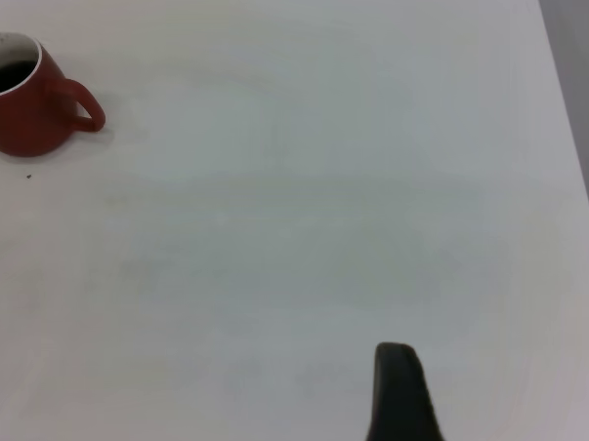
The photo places point (315, 369) at a depth of 47.6 centimetres.
A straight line from point (576, 16) to point (496, 87) would be 20.0 centimetres long.
In this image, point (355, 4) is behind point (20, 270) by roughly 17.5 centimetres.
The camera is separated from point (561, 329) by 49.5 centimetres.
Ranking point (496, 87) and point (576, 16) by depth, the farther comes out as point (576, 16).
The distance between the lens and point (352, 6) is 68.9 centimetres.
